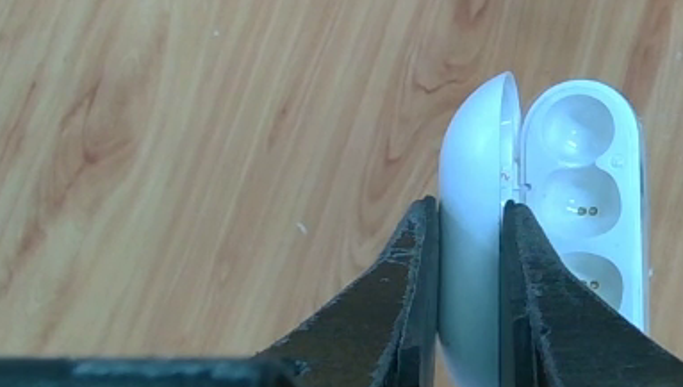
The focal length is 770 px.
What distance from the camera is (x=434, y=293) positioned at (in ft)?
0.378

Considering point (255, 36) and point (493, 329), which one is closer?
point (493, 329)

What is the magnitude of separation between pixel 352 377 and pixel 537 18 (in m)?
0.334

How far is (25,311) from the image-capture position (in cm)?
47.0

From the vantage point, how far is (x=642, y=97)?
13.74 inches

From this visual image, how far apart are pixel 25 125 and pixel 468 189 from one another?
0.411m

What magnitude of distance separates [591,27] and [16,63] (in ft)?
1.133

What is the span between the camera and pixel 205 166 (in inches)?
17.27

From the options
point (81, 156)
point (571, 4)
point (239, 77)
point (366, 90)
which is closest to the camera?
point (571, 4)

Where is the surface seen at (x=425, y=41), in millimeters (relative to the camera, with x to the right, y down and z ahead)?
(44, -79, 398)

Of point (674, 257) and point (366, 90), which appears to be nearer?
point (674, 257)

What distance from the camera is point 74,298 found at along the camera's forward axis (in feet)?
1.504

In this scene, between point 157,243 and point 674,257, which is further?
point 157,243

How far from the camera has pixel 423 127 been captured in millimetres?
392

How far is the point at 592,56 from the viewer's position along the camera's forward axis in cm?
36.2

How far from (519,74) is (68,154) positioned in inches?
10.44

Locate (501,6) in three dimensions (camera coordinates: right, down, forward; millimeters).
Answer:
(82, -96, 384)

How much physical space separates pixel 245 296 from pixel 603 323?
34.1 centimetres

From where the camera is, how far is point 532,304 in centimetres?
9.4

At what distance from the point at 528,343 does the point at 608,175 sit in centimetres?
6.8

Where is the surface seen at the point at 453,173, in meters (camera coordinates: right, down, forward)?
(0.021, -0.004, 0.141)

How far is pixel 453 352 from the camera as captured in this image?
0.440 ft

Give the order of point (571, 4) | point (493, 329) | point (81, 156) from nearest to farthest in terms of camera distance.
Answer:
point (493, 329) < point (571, 4) < point (81, 156)
